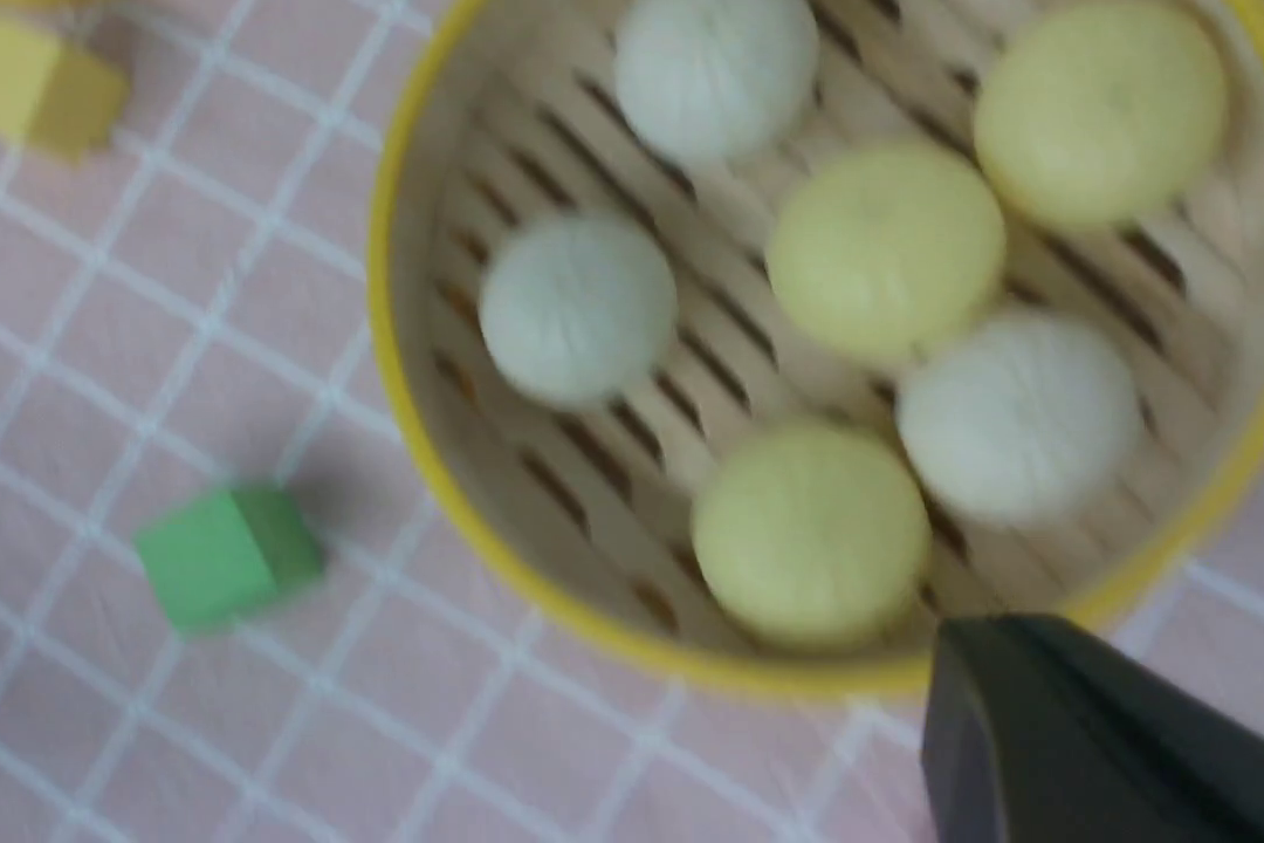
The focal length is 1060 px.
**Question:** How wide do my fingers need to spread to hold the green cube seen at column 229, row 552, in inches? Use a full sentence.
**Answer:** The width of the green cube seen at column 229, row 552 is 2 in.

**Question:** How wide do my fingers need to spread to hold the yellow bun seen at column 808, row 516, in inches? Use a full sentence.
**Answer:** The width of the yellow bun seen at column 808, row 516 is 2 in.

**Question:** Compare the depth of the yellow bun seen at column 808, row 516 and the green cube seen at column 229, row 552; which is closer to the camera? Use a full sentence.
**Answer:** Depth-wise, of the yellow bun seen at column 808, row 516 and the green cube seen at column 229, row 552, the nearer is the yellow bun.

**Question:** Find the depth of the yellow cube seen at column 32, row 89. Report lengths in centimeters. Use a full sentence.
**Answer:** Along the camera's viewing axis, the yellow cube seen at column 32, row 89 is 33 cm out.

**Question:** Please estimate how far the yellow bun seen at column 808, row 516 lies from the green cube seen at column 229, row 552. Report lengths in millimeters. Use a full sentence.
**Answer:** The direct distance between the yellow bun seen at column 808, row 516 and the green cube seen at column 229, row 552 works out to 165 mm.

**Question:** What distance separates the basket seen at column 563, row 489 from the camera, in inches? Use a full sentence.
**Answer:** The distance between the lens and the basket seen at column 563, row 489 is 12 in.

